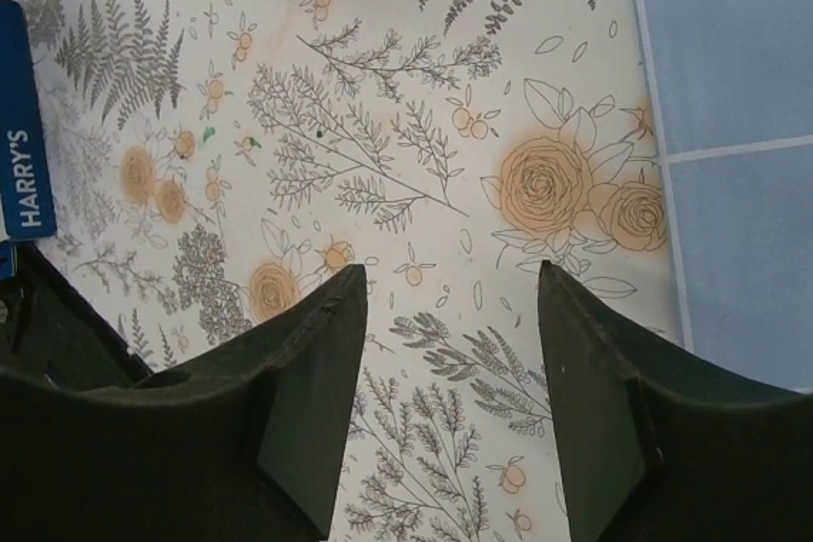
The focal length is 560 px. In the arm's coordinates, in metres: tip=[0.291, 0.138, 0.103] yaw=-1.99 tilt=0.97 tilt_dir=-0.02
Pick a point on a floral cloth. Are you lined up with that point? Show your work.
Floral cloth: at (311, 67)
Where the gripper would land, going straight down: (565, 251)
Gap right in the image ≈ -0.137 m
Gap up in the image ≈ 0.091 m
Image right, in the arm's axes = (cos(yaw), sin(yaw)) = (cos(-1.99), sin(-1.99)) = (-0.407, -0.913)
Image up, in the arm's axes = (-sin(yaw), cos(yaw)) = (0.913, -0.407)
Move = gap right * image right + gap up * image up = -0.137 * (-0.407, -0.913) + 0.091 * (0.913, -0.407) = (0.139, 0.088) m
New position = tip + move = (0.291, 0.138) + (0.139, 0.088) = (0.430, 0.226) m
Distance to move = sqrt(0.139^2 + 0.088^2) = 0.165 m
Lined up (within 0.02 m)? 0.165 >= 0.02, so no
